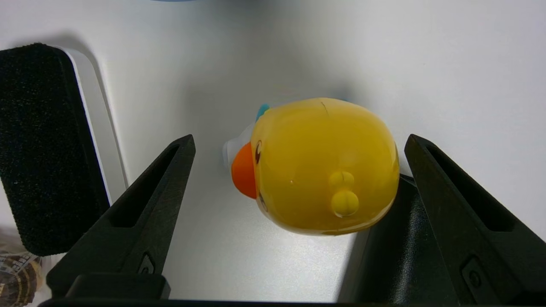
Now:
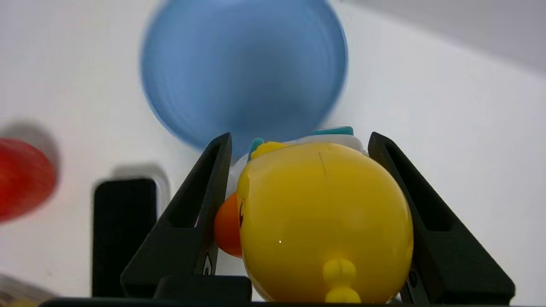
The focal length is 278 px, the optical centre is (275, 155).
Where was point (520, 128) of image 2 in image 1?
out of view
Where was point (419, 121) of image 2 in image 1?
out of view
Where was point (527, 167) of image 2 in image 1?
out of view
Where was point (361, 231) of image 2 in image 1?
moved
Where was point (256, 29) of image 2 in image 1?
out of view
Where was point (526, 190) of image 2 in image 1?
out of view
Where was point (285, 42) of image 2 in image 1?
out of view
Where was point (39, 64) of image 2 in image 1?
out of view
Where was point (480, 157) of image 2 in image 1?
out of view
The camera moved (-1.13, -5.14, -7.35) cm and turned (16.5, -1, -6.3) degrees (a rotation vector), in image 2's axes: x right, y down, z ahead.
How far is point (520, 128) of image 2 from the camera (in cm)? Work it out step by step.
Same point in image 1: out of view, so can't triangulate
Estimated depth ≈ 28.4 cm
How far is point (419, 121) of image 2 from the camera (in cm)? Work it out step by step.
Same point in image 1: out of view, so can't triangulate
Estimated depth ≈ 28.6 cm
